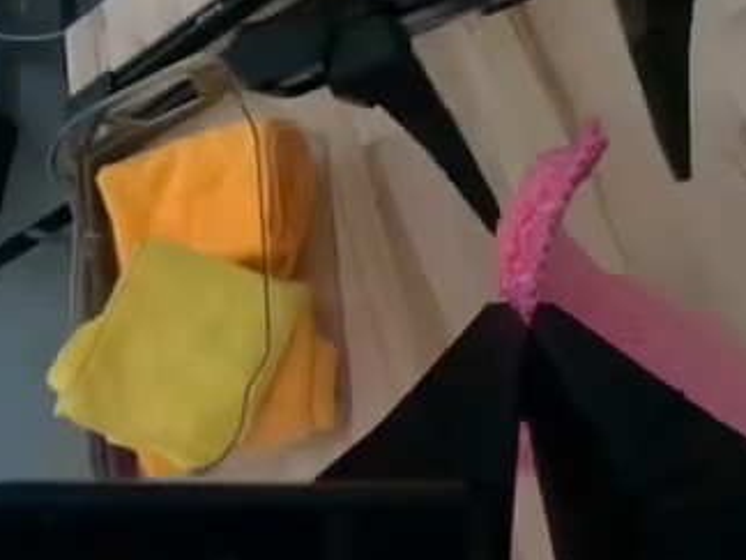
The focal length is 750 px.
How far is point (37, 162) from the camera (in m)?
2.253
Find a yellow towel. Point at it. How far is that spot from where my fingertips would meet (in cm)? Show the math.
Where the fingertips would meet: pixel (537, 348), depth ≈ 11.0 cm
Yellow towel: pixel (164, 367), depth ≈ 40.8 cm
Forward = object depth − fingertip depth = 40.8 − 11.0 = 29.8 cm
Right of the fingertips ≈ -17.7 cm
Down from the fingertips ≈ 6.3 cm
Total distance = √(forward² + right² + down²) = √(29.8² + (-17.7)² + 6.3²) = 35.2 cm
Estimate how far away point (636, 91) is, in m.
0.438
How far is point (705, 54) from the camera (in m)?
0.425
